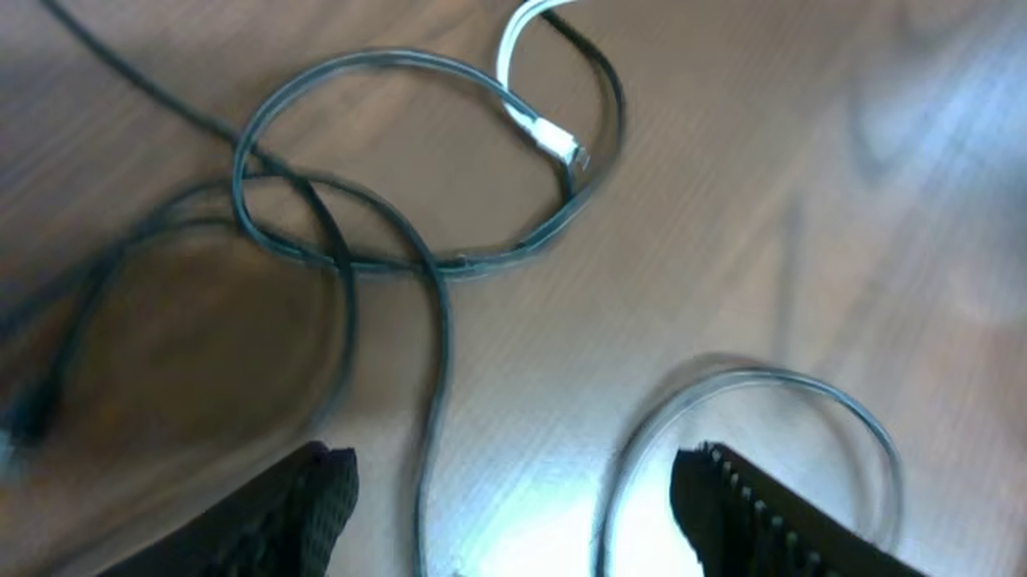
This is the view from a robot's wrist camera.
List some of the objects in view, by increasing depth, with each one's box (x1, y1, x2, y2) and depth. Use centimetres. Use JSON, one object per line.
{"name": "black cable", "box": [0, 0, 626, 577], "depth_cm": 18.0}
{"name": "white cable", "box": [496, 0, 587, 167], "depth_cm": 24.6}

